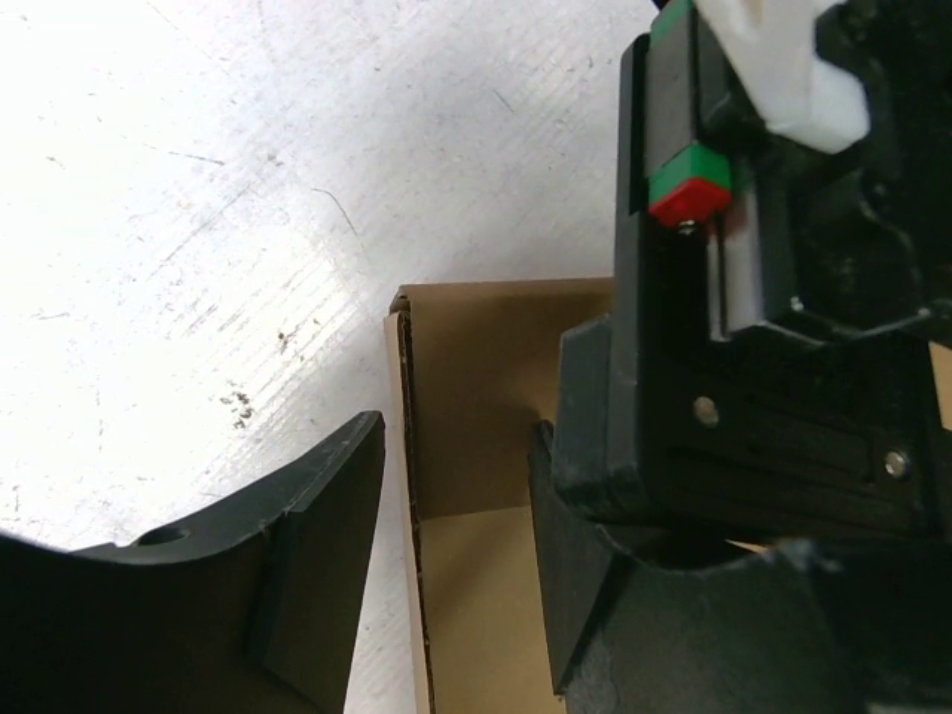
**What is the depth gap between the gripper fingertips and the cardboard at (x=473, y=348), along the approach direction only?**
0.8 inches

